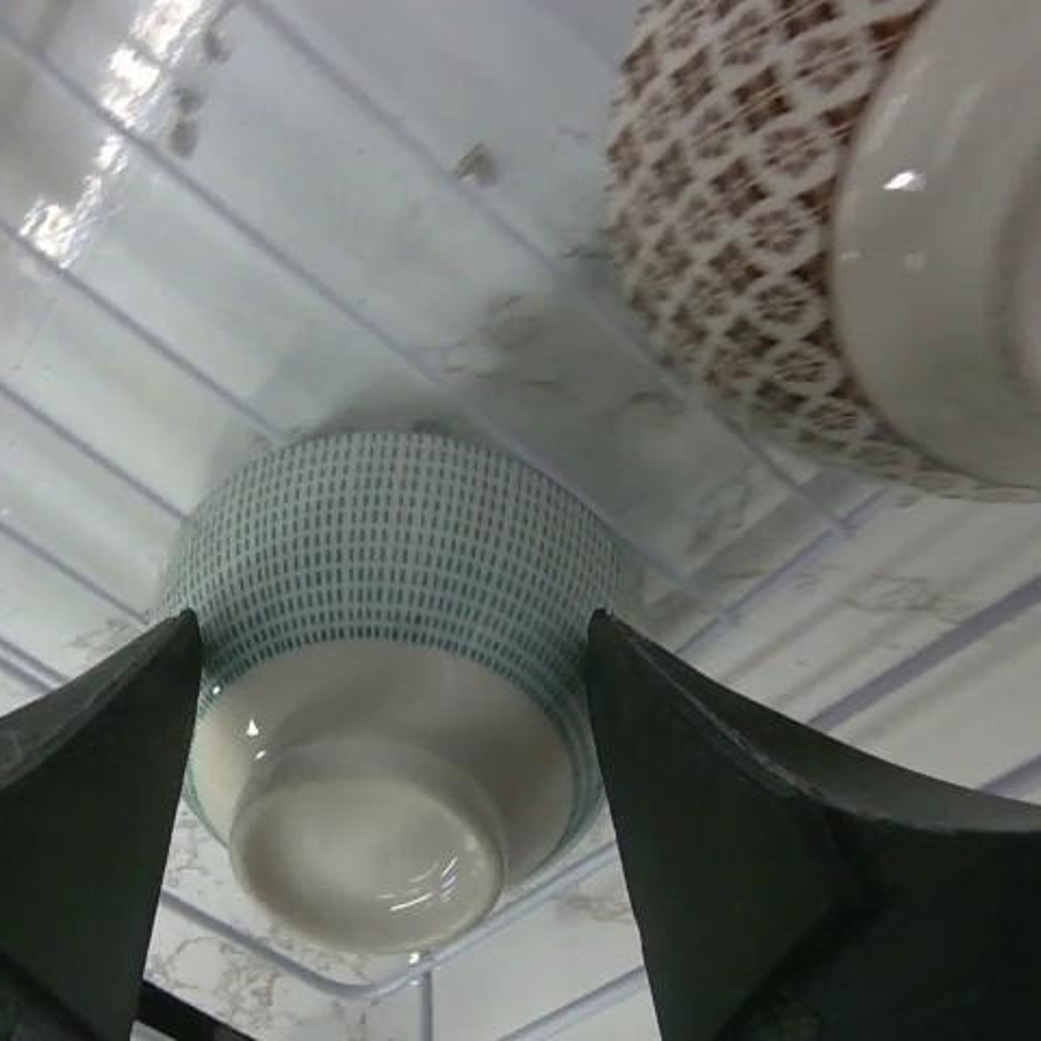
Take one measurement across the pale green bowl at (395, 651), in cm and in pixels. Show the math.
Real size ≈ 9.6 cm
Edges: (388, 432), (388, 953)
Apparent size = 953 - 432 = 521 px
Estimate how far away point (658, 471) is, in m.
0.191
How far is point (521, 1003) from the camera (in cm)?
30.1
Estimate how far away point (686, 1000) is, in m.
0.099
